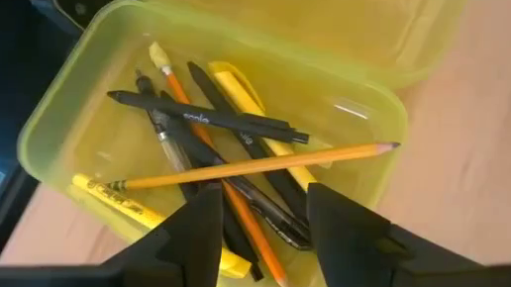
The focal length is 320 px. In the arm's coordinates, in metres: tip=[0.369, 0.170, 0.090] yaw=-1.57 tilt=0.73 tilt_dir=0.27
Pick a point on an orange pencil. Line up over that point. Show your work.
Orange pencil: pixel (159, 57)
Spot straight below the gripper: (289, 227)
Error right in the picture ≈ -0.088 m
Error up in the picture ≈ 0.123 m
Picture right, in the arm's axes = (cos(yaw), sin(yaw)) = (cos(-1.57), sin(-1.57)) = (0.001, -1.000)
Picture up, in the arm's axes = (-sin(yaw), cos(yaw)) = (1.000, 0.001)
Move = error right × picture right + error up × picture up = -0.088 × (0.001, -1.000) + 0.123 × (1.000, 0.001) = (0.123, 0.088) m
Target = tip + move = (0.369, 0.170) + (0.123, 0.088) = (0.492, 0.258) m
Length of the move = √(0.123² + 0.088²) = 0.151 m
Already lined up (within 0.02 m)? 0.151 ≥ 0.02, so no
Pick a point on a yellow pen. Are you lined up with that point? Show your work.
Yellow pen: pixel (234, 265)
Spot straight below the gripper: (289, 227)
Error right in the picture ≈ -0.032 m
Error up in the picture ≈ -0.021 m
Picture right, in the arm's axes = (cos(yaw), sin(yaw)) = (cos(-1.57), sin(-1.57)) = (0.001, -1.000)
Picture up, in the arm's axes = (-sin(yaw), cos(yaw)) = (1.000, 0.001)
Move = error right × picture right + error up × picture up = -0.032 × (0.001, -1.000) + (-0.021) × (1.000, 0.001) = (-0.021, 0.032) m
Target = tip + move = (0.369, 0.170) + (-0.021, 0.032) = (0.348, 0.202) m
Length of the move = √((-0.021)² + 0.032²) = 0.038 m
Lined up (within 0.02 m)? 0.038 ≥ 0.02, so no
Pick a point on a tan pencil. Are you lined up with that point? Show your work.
Tan pencil: pixel (245, 167)
Spot straight below the gripper: (289, 227)
Error right in the picture ≈ -0.022 m
Error up in the picture ≈ 0.032 m
Picture right, in the arm's axes = (cos(yaw), sin(yaw)) = (cos(-1.57), sin(-1.57)) = (0.001, -1.000)
Picture up, in the arm's axes = (-sin(yaw), cos(yaw)) = (1.000, 0.001)
Move = error right × picture right + error up × picture up = -0.022 × (0.001, -1.000) + 0.032 × (1.000, 0.001) = (0.032, 0.022) m
Target = tip + move = (0.369, 0.170) + (0.032, 0.022) = (0.401, 0.192) m
Length of the move = √(0.032² + 0.022²) = 0.039 m
Lined up (within 0.02 m)? 0.039 ≥ 0.02, so no
